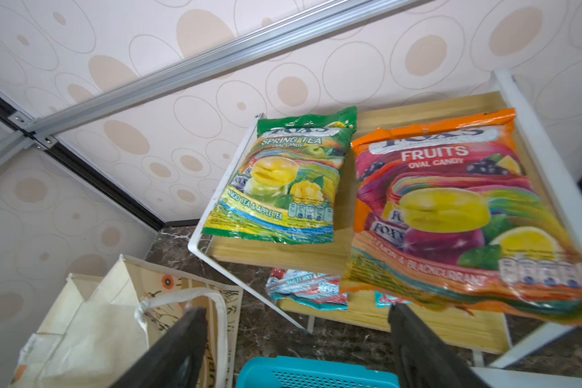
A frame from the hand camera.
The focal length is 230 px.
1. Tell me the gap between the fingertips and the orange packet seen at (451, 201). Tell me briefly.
About 125 mm.
